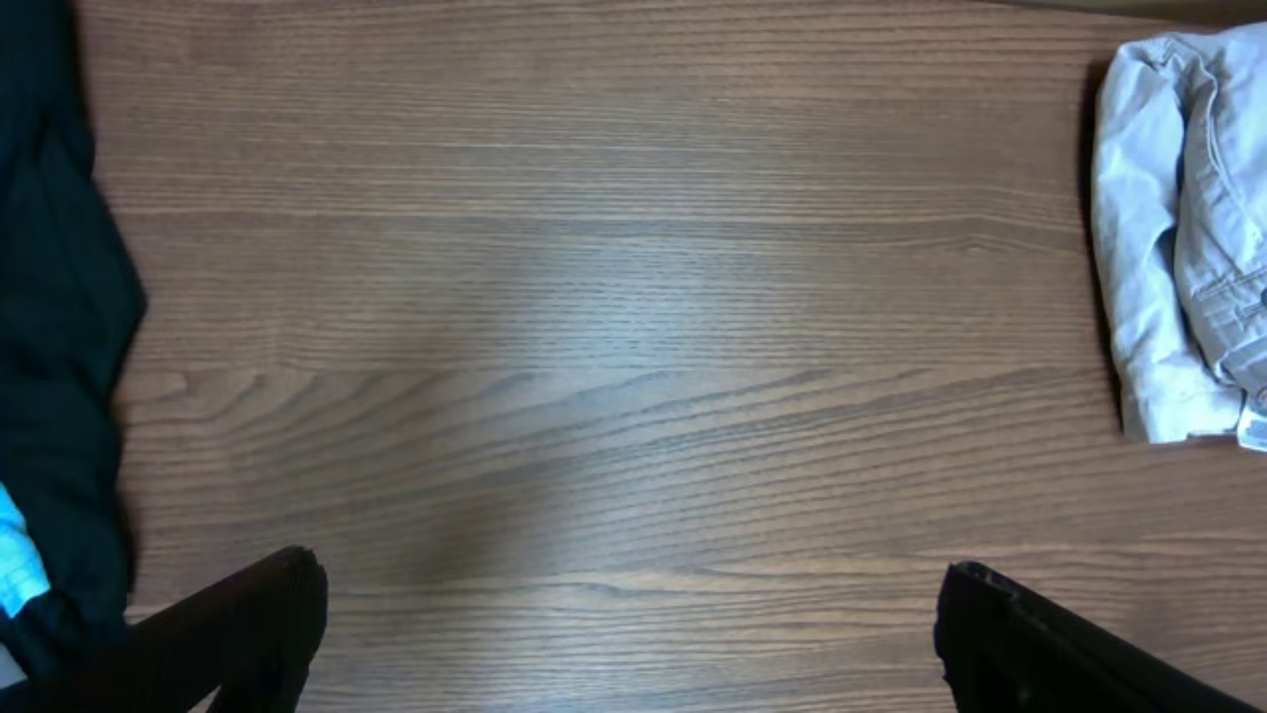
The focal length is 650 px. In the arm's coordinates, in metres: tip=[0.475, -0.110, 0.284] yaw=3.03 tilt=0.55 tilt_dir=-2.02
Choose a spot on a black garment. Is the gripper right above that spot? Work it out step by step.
Black garment: pixel (72, 300)
Going straight down, the gripper lands at: (536, 445)
Gap right in the picture ≈ -0.237 m
Gap up in the picture ≈ 0.075 m
Picture right, in the arm's axes = (cos(yaw), sin(yaw)) = (cos(3.03), sin(3.03)) = (-0.994, 0.111)
Picture up, in the arm's axes = (-sin(yaw), cos(yaw)) = (-0.111, -0.994)
Move = gap right · picture right + gap up · picture up = -0.237 · (-0.994, 0.111) + 0.075 · (-0.111, -0.994) = (0.227, -0.101) m
New position = tip + move = (0.475, -0.110) + (0.227, -0.101) = (0.702, -0.211) m
Length of the move = √(0.227² + (-0.101)²) = 0.248 m
Lined up (within 0.02 m)? 0.248 ≥ 0.02, so no
